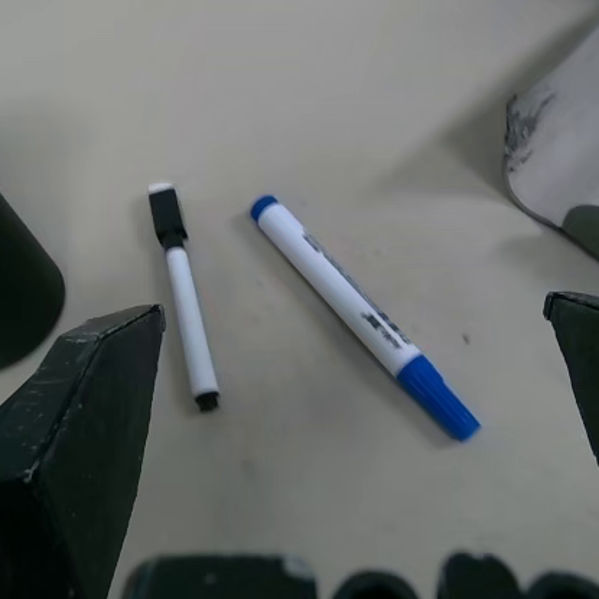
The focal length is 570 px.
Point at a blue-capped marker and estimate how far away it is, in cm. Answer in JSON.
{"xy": [403, 360], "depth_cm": 18.4}
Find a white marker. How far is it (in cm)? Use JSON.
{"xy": [162, 195], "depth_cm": 23.4}
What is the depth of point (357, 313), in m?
0.194
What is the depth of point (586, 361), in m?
0.093
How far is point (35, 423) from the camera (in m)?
0.064
